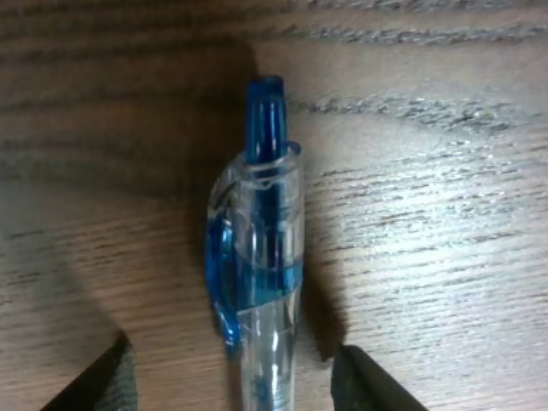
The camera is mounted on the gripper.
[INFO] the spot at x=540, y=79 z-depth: 72 mm
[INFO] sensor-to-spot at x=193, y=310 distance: 89 mm
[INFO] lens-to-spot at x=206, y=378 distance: 100 mm
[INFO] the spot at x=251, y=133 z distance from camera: 66 mm
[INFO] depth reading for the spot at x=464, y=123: 74 mm
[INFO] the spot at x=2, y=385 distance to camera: 94 mm
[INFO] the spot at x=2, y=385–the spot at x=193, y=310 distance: 46 mm
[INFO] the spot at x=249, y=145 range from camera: 67 mm
